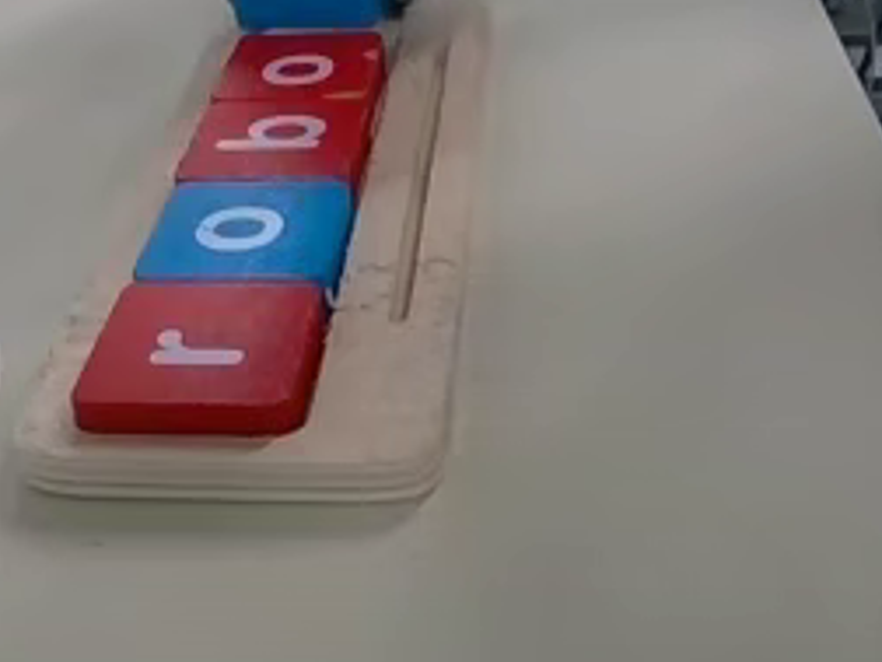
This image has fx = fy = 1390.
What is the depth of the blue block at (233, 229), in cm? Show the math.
Actual size ≈ 3.1 cm
Endpoints: (157, 225), (346, 236)
Size in the image = √((346 − 157)² + (236 − 225)²) = 189 px
Distance = focal length × actual size / size in the image = 1390 × 3.1 / 189 = 22.8 cm
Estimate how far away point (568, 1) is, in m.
0.319
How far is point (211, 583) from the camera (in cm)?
18.6
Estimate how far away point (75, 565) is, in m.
0.192
